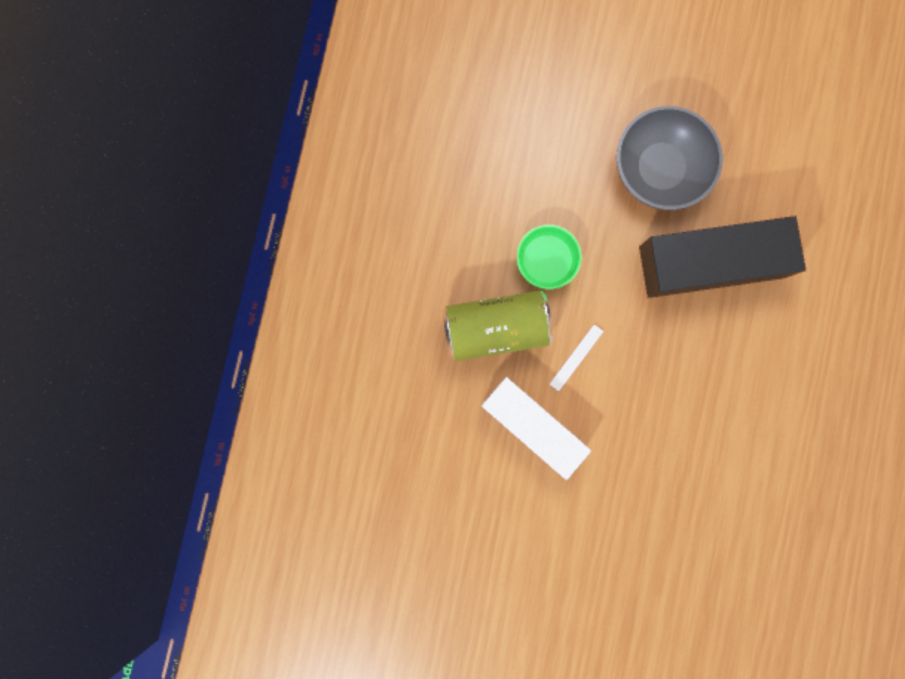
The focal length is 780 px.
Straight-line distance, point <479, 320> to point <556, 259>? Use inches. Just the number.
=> 5.4
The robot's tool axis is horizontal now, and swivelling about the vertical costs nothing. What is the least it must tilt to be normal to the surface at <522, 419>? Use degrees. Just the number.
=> 90
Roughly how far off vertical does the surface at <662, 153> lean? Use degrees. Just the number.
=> 90
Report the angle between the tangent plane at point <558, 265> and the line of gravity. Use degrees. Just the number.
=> 90
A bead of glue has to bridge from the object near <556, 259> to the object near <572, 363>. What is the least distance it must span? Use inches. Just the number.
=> 2.4
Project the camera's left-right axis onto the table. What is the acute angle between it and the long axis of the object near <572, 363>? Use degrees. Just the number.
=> 53
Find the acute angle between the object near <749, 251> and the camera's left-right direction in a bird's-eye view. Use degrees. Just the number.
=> 8
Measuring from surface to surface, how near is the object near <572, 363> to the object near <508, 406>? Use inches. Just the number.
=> 1.2
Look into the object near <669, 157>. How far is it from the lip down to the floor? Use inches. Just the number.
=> 1.4
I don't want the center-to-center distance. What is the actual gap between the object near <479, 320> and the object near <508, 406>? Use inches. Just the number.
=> 1.1
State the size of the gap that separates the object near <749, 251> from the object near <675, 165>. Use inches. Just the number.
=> 1.3
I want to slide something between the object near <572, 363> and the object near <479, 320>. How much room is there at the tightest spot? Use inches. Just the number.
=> 1.4
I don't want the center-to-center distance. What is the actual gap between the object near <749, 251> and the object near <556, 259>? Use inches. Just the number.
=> 3.0
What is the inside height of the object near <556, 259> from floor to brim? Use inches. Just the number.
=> 0.7
